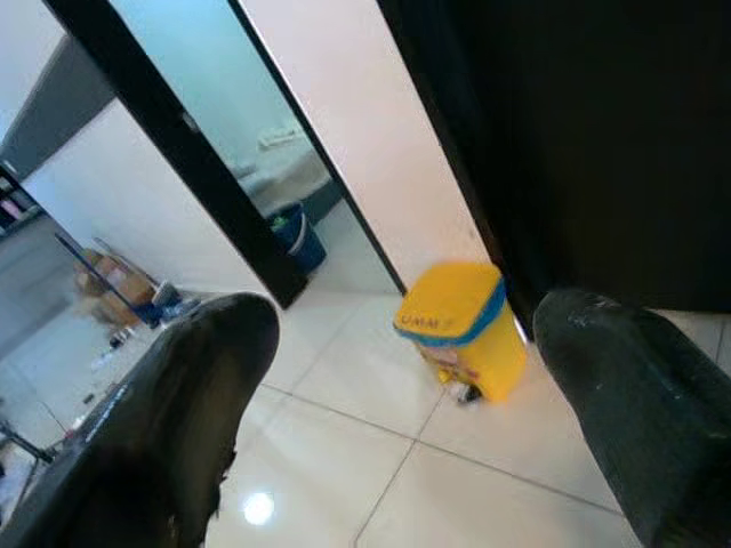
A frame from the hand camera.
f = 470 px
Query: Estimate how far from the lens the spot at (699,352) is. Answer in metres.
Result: 0.07 m
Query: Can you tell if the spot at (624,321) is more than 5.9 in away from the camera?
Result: Nope
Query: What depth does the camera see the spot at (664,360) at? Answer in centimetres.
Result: 7 cm
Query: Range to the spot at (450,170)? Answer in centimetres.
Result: 86 cm
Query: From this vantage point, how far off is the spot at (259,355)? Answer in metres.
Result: 0.10 m
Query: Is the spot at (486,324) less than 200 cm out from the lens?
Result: Yep
